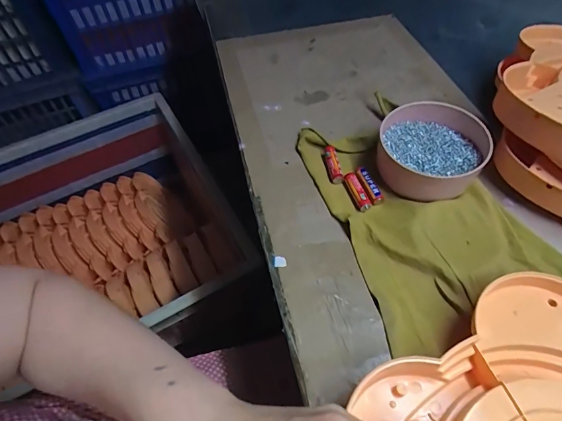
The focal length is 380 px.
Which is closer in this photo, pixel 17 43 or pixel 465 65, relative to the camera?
pixel 465 65

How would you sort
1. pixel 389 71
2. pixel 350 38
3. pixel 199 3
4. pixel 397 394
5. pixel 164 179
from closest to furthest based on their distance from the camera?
1. pixel 397 394
2. pixel 389 71
3. pixel 350 38
4. pixel 199 3
5. pixel 164 179

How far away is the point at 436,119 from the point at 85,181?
962 millimetres

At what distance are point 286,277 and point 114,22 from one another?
0.98 meters

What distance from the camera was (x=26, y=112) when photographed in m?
1.10

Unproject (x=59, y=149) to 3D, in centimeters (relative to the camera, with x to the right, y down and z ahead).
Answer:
(-57.6, -15.8, 97.8)

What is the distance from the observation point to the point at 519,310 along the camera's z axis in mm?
309

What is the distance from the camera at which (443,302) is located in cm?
34.1

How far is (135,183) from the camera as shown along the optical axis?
110.5 centimetres

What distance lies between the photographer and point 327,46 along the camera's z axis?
0.60 meters

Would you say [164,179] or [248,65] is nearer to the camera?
[248,65]

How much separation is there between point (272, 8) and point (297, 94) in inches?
11.37

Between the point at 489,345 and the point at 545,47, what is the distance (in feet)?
1.27

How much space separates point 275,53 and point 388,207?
340 millimetres

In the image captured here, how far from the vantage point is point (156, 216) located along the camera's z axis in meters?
1.04

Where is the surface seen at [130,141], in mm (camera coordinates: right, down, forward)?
(-422, -194, 1051)

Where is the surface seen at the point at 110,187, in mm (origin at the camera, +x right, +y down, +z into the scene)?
(-496, -66, 1091)

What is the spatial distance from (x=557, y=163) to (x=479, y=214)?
8.0cm

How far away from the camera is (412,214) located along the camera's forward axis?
382mm

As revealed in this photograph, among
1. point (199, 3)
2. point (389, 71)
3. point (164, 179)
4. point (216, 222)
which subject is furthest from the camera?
point (164, 179)

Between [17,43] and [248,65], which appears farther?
[17,43]

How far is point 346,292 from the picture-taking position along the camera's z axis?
353 millimetres

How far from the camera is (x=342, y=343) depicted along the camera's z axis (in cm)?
32.4
